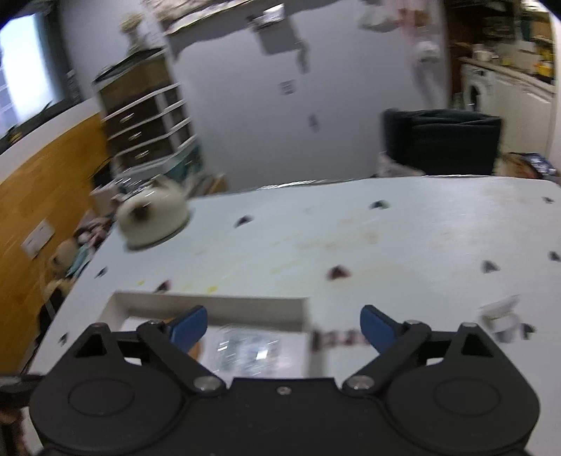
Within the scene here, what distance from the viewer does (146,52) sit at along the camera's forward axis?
719 millimetres

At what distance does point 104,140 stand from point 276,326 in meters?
1.437

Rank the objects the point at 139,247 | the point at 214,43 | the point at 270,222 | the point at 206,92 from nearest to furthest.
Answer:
the point at 270,222, the point at 139,247, the point at 214,43, the point at 206,92

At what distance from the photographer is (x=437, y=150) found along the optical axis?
1.862 feet

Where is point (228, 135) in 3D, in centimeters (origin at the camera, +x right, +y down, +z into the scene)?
(-26.5, -49.2, 110.4)

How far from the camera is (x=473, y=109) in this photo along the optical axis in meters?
1.928

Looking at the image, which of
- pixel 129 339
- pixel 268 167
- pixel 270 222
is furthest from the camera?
pixel 268 167

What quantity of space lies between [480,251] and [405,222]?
0.137m

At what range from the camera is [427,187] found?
1.496ft

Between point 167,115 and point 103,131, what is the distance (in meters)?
0.585

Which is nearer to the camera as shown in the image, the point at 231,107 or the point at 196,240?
the point at 196,240

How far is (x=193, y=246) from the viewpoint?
47.5 cm

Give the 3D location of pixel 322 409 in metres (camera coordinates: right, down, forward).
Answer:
(0.008, 0.035, 0.047)

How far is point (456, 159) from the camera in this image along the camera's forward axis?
1.864 ft

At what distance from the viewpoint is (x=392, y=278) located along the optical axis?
0.329 meters

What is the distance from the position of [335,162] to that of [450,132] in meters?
0.615

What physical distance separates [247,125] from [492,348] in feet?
3.839

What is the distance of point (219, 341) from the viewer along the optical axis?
0.308 metres

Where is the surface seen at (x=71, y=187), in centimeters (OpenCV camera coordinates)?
(-103.5, -26.8, 91.3)

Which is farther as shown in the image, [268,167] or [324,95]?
[268,167]

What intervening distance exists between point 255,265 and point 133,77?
97.0cm

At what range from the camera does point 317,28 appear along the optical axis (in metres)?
0.728

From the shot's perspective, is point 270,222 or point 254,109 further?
point 254,109
